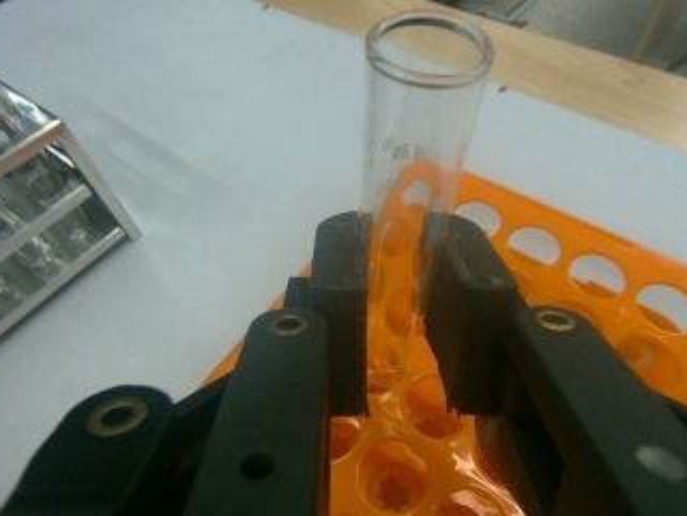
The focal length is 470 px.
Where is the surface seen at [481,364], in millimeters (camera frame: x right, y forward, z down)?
(24, 79, 18)

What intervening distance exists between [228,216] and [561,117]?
0.20 meters

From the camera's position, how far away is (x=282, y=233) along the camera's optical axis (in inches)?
9.27

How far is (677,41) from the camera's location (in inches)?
49.07

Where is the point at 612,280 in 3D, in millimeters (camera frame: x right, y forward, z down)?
(93, 156, 8)

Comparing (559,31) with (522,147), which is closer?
(522,147)

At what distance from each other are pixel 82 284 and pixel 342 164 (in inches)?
5.66

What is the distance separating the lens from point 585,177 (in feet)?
0.79

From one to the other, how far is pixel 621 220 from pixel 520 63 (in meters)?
0.16

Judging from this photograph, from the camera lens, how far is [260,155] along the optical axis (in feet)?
0.88

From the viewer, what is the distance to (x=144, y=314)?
0.705 feet

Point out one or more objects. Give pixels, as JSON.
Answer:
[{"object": "clear glass test tube", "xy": [421, 130]}]

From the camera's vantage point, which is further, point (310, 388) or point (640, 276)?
point (640, 276)

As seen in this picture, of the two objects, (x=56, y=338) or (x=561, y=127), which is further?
(x=561, y=127)

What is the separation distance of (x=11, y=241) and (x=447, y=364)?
0.19 m

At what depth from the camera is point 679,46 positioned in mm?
1244

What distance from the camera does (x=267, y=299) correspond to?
215 mm

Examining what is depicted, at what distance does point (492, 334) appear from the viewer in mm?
78
